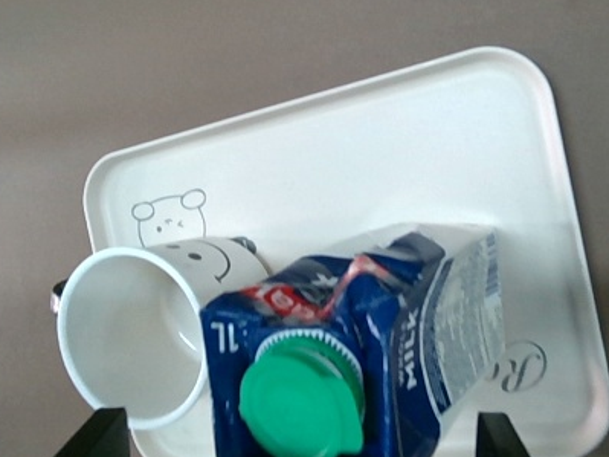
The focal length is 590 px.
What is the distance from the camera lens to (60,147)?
17.26 inches

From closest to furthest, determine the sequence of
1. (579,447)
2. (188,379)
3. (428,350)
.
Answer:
(428,350) → (579,447) → (188,379)

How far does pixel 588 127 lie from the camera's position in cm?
29.2

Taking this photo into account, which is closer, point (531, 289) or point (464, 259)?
point (464, 259)

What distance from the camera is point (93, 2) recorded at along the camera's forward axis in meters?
0.415

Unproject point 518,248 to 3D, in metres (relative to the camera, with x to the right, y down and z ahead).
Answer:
(0.114, 0.011, 0.309)

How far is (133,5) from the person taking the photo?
0.402m

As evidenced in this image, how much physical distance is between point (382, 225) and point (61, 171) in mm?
245

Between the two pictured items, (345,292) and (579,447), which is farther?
(579,447)

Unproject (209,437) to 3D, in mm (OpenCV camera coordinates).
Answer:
(-63, 140, 405)

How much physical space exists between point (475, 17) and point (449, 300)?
6.40 inches

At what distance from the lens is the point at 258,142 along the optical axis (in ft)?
1.210

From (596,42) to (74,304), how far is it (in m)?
0.308

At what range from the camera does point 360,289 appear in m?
0.159

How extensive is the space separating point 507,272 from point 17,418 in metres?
0.393

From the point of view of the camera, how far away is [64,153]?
437 millimetres

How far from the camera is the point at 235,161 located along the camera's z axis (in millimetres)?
377

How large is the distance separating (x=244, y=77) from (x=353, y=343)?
0.839 feet

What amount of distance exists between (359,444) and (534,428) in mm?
213

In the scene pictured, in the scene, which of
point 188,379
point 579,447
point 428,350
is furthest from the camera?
point 188,379

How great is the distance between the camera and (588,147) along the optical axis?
0.293 meters

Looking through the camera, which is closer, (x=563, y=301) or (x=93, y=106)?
(x=563, y=301)

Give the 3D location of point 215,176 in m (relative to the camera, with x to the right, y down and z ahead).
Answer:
(-0.056, -0.033, 0.384)
